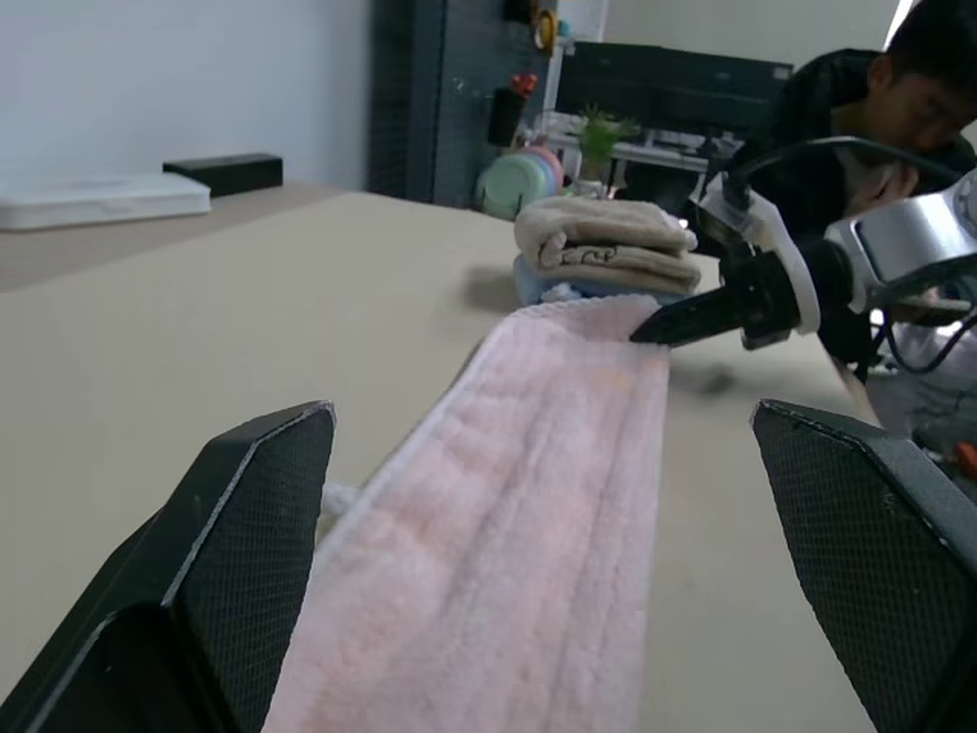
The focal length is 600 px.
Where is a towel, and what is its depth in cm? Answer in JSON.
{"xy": [477, 596], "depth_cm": 20.9}
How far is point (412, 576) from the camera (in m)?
0.21
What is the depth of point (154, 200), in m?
0.62
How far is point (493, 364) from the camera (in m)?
0.36
